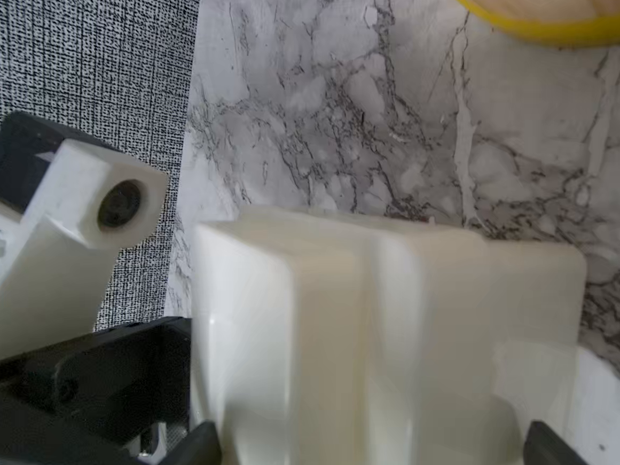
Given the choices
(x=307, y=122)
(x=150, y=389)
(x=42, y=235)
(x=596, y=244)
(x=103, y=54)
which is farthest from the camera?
(x=103, y=54)

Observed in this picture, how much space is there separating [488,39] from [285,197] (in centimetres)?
15.8

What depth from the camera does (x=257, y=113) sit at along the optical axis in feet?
0.953

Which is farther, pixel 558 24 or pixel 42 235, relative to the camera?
pixel 42 235

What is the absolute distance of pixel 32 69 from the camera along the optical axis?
16.99 inches

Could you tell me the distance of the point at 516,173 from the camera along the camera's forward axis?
11.5 centimetres

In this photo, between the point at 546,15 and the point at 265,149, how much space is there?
0.209 m

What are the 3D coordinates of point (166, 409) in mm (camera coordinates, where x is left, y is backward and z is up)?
(62, -173, -74)

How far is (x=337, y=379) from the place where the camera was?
0.238 ft

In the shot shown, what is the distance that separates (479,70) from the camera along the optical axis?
12.9cm

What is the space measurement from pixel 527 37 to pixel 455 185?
0.171 ft

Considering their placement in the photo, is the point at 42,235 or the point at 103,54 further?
the point at 103,54

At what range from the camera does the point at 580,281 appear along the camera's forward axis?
0.093 meters

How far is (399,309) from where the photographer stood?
0.065 m

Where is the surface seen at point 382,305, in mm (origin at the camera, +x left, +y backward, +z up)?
(-14, -68, -13)

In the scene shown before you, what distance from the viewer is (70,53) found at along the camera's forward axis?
43.9 centimetres

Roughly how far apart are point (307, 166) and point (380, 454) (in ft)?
0.587

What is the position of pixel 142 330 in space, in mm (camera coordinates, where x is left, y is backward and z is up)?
(68, -165, -39)

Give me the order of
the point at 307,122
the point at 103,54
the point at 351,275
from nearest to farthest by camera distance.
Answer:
1. the point at 351,275
2. the point at 307,122
3. the point at 103,54

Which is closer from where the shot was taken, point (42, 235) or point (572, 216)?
point (572, 216)

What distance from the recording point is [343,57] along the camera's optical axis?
200 mm

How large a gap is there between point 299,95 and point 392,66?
8.3cm

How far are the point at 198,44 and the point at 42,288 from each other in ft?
1.075
